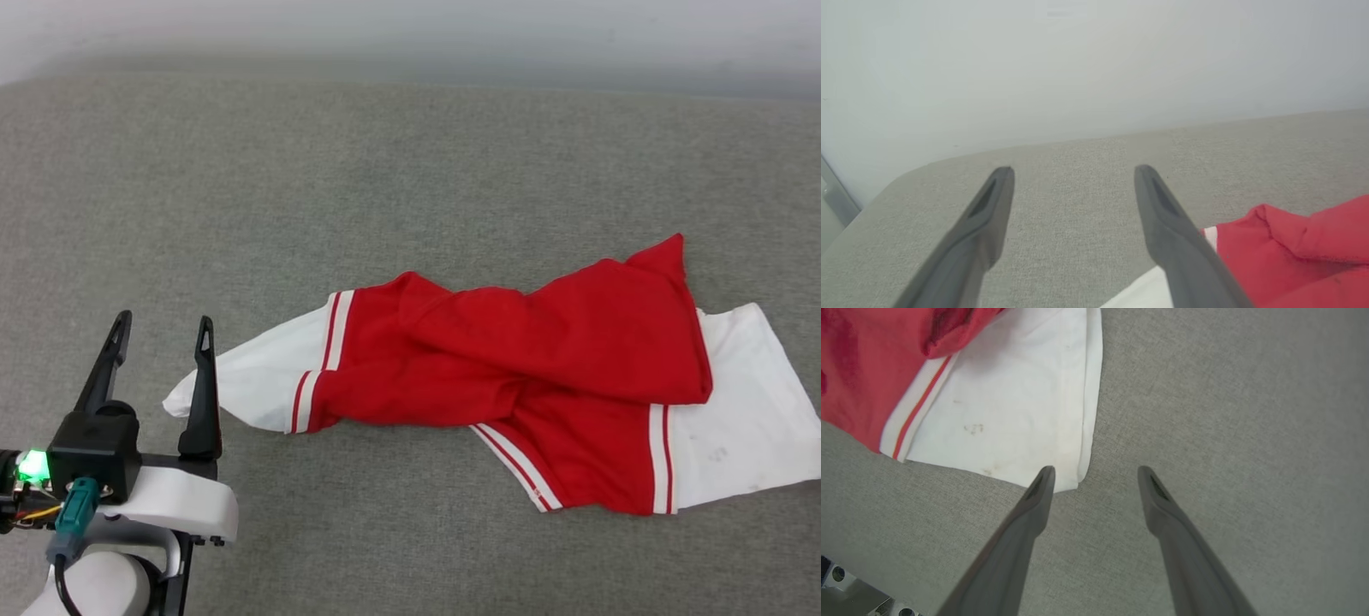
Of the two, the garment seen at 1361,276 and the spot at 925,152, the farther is the spot at 925,152.
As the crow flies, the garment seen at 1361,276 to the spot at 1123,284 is 0.15m.
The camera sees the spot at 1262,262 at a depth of 0.22m.
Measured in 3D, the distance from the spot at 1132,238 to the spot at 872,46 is 0.59m.
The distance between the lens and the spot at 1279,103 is 0.59m.
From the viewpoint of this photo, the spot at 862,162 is 0.69m away.
